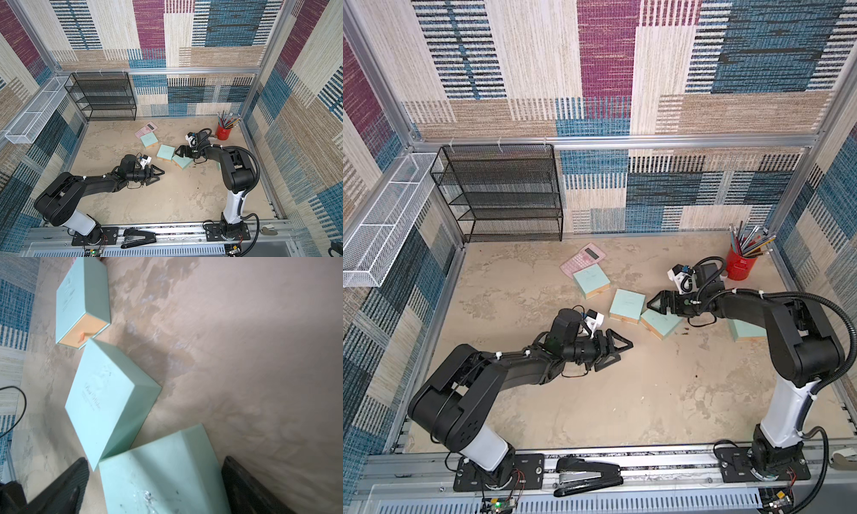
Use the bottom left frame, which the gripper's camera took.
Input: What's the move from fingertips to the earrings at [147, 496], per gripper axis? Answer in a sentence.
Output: Seen from the gripper's frame, the fingertips reach the earrings at [147, 496] by moving 0.5 cm to the left, 1.6 cm down and 0.8 cm back.
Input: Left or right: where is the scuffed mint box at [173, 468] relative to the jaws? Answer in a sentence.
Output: To line up with the scuffed mint box at [173, 468], the gripper must shift right.
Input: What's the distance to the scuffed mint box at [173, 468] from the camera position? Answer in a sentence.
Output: The scene depth at the scuffed mint box at [173, 468] is 8.5 cm.
